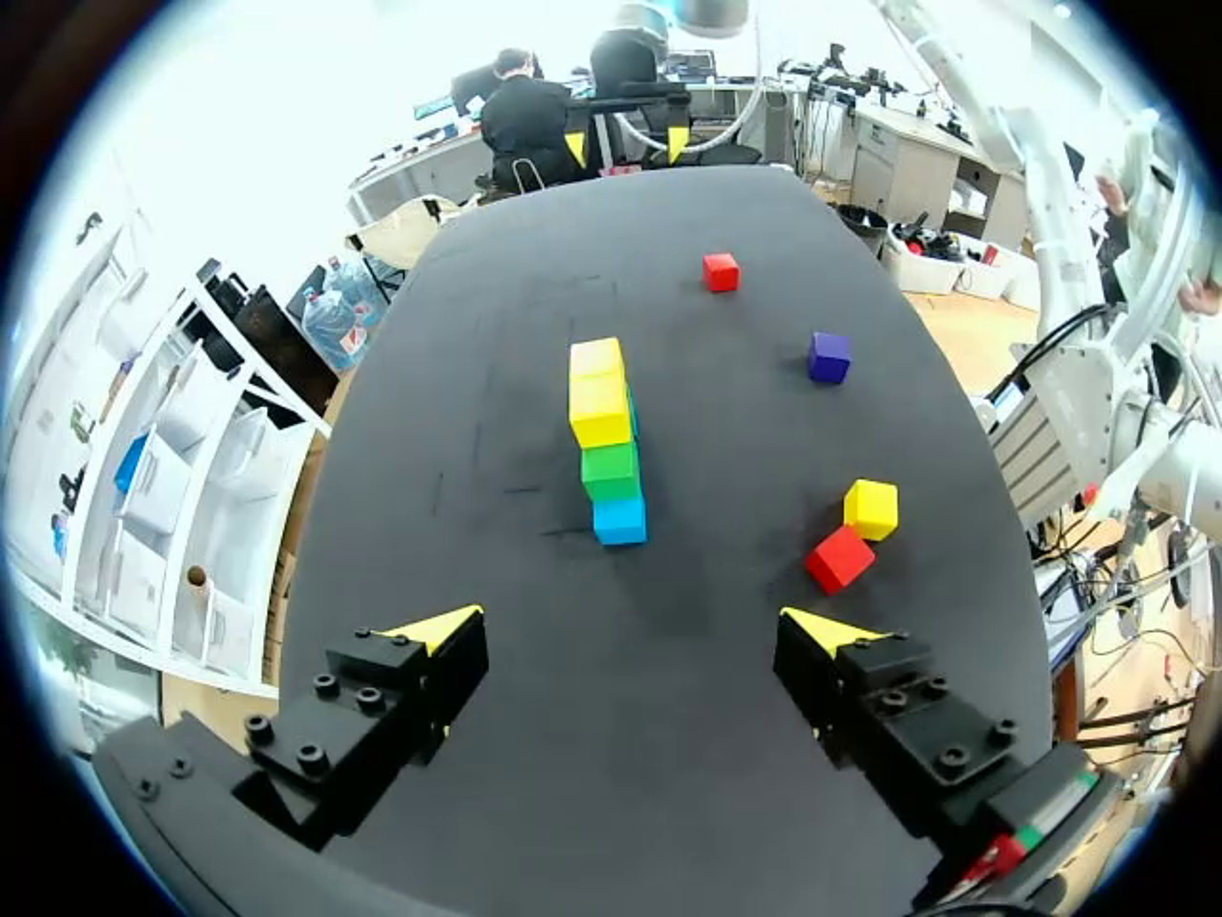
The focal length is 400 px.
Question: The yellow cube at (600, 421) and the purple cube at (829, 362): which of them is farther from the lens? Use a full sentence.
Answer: Between the yellow cube at (600, 421) and the purple cube at (829, 362), the one lying at greater depth is the purple cube.

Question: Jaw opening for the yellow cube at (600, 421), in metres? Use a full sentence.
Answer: The real width of the yellow cube at (600, 421) is roughly 0.033 meters.

